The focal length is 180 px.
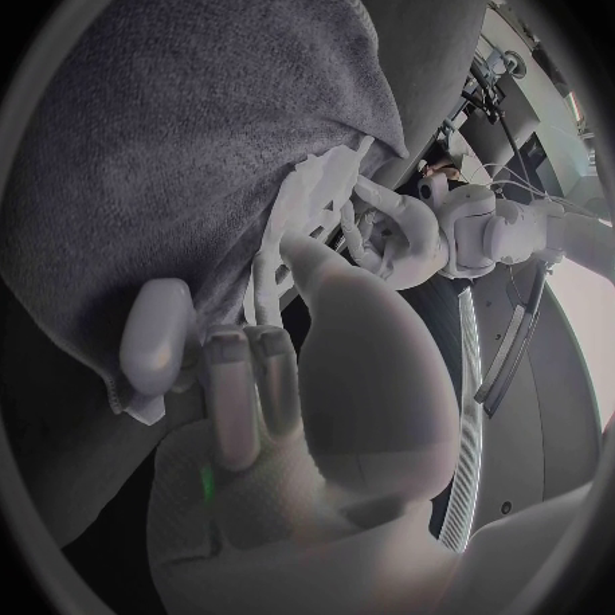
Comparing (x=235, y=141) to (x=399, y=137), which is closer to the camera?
(x=235, y=141)

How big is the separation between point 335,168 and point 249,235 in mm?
77

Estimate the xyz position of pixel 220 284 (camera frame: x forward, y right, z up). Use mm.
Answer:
(121, -62, 14)

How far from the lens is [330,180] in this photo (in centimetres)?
13.2

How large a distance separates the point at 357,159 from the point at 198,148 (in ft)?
0.433

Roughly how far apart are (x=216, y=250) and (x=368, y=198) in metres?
0.158

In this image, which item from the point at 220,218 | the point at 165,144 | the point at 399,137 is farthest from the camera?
the point at 399,137

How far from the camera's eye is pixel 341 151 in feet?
0.359

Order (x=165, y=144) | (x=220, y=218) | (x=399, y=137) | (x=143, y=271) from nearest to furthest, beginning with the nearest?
(x=165, y=144) → (x=143, y=271) → (x=220, y=218) → (x=399, y=137)

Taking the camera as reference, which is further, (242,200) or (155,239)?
(242,200)

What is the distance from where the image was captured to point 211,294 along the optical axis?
0.388 ft

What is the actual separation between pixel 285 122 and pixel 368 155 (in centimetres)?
13.2

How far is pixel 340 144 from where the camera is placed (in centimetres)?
10.3

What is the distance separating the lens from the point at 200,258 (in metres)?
0.079

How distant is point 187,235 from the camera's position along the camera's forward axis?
0.065 m

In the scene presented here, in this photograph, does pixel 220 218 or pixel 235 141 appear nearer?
pixel 235 141

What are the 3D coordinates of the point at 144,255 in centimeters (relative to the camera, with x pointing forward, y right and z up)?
(5.1, -6.2, 1.6)

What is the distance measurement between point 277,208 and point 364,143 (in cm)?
8.5

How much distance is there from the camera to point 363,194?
0.172 metres

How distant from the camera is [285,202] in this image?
0.363 feet

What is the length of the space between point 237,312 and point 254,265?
6.3 centimetres

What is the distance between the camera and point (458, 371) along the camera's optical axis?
134.3 cm

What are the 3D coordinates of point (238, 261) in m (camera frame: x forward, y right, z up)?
(0.120, -0.049, 0.026)
